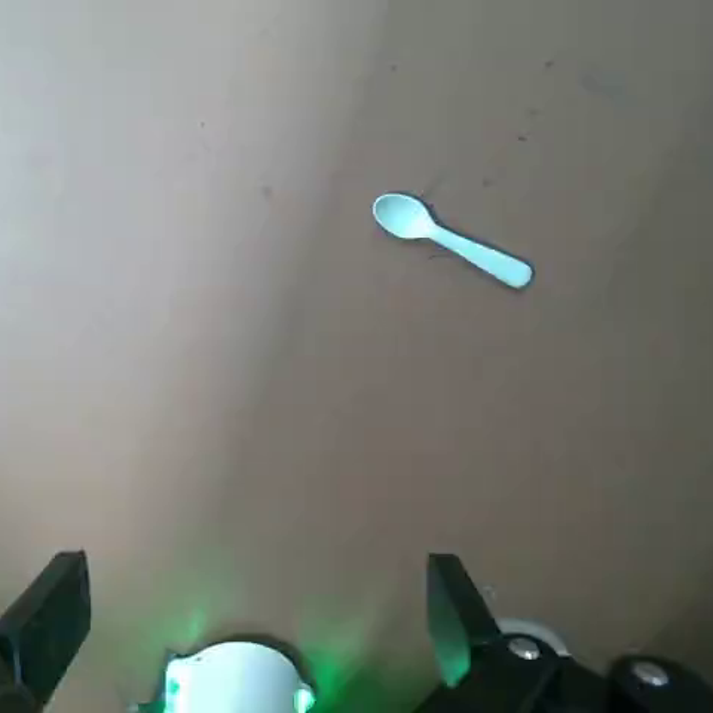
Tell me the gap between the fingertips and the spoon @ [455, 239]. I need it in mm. ~403 mm.
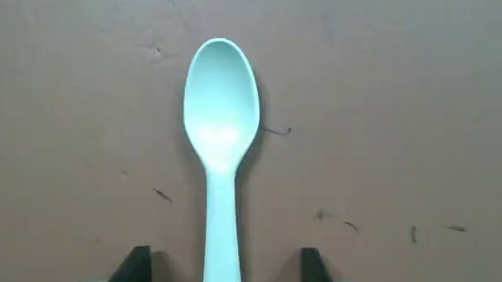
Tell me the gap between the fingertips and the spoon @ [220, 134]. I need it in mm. ~61 mm.
